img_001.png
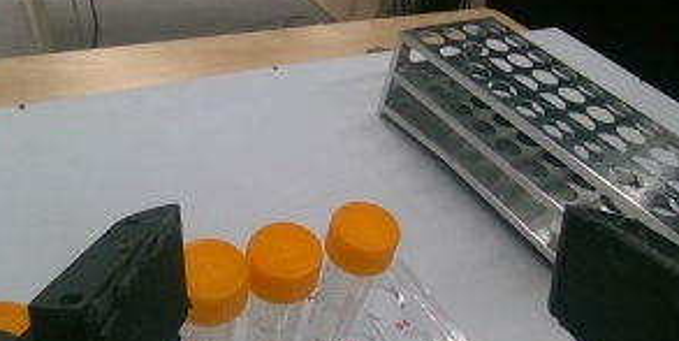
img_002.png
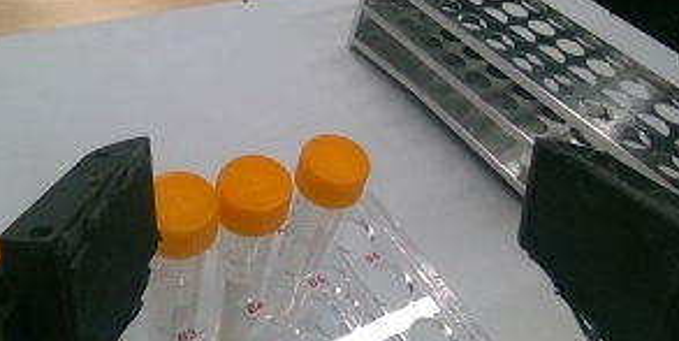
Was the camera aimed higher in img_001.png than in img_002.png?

yes

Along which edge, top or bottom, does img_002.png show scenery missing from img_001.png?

bottom

